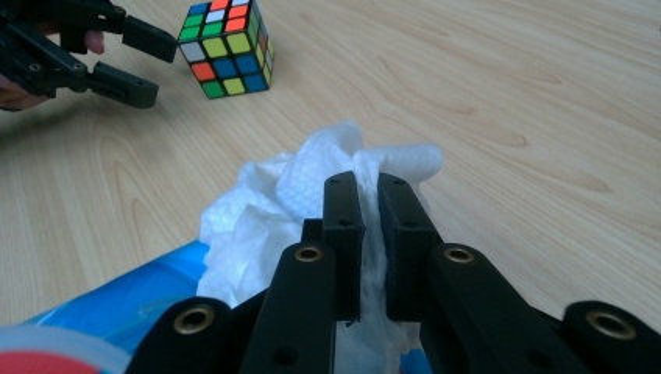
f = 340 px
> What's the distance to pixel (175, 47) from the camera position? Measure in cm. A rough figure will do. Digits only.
28
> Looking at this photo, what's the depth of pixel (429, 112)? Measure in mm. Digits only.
245
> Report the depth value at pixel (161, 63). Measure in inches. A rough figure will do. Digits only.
14
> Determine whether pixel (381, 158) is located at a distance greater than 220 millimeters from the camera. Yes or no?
no
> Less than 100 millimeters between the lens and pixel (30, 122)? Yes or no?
no
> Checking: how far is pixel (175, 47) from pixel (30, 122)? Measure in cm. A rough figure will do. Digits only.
18
